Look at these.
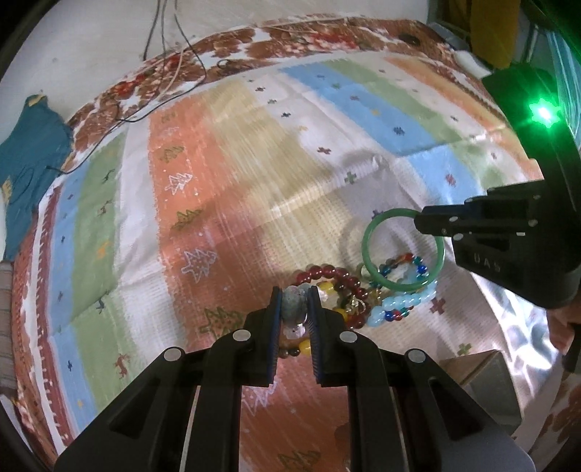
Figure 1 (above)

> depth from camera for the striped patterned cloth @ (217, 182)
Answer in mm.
266 mm
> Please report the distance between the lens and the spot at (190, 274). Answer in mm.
211 mm
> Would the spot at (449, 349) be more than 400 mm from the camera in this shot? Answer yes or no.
no
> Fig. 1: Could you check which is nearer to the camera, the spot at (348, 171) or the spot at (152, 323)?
the spot at (152, 323)
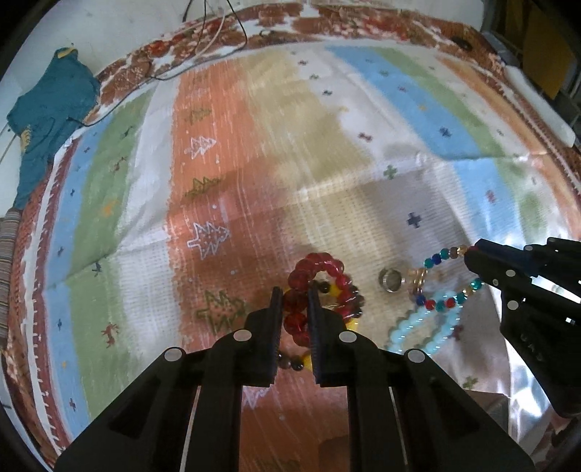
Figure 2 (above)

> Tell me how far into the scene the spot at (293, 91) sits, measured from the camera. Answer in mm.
281 mm
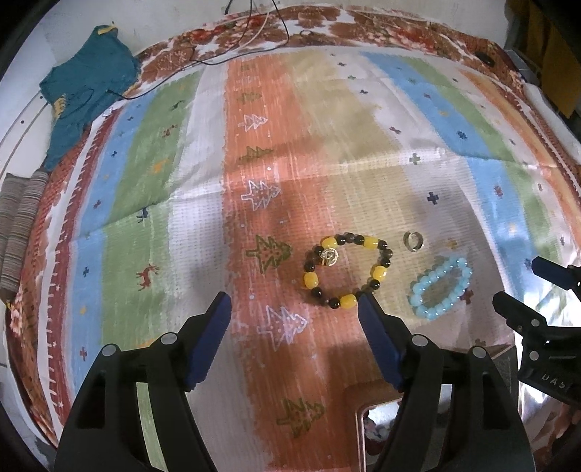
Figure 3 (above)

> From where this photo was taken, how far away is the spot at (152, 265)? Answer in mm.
207 mm
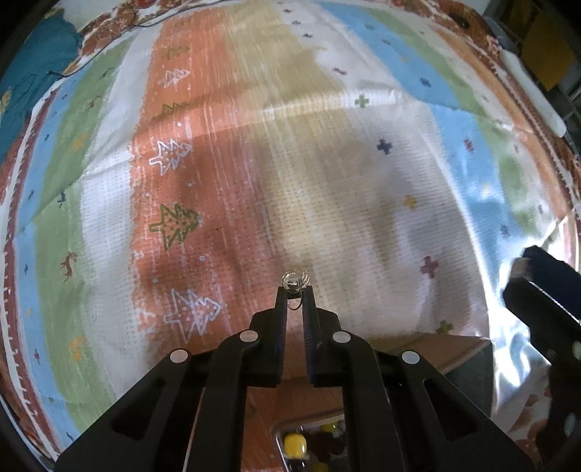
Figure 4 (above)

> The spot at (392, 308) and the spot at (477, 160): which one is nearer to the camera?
the spot at (392, 308)
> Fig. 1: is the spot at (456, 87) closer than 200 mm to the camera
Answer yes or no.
no
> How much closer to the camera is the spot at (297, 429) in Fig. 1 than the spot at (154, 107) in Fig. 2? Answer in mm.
163 mm
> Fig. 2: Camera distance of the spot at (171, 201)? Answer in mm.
216 mm
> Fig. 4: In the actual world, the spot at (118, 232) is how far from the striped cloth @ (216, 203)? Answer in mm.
93 mm
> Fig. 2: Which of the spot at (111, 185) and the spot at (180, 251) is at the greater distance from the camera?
the spot at (111, 185)
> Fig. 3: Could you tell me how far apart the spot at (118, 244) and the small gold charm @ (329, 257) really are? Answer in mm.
254 mm
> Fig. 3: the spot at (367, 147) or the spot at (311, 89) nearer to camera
the spot at (367, 147)
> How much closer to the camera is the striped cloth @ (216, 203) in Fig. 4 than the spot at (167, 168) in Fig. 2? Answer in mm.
74 mm
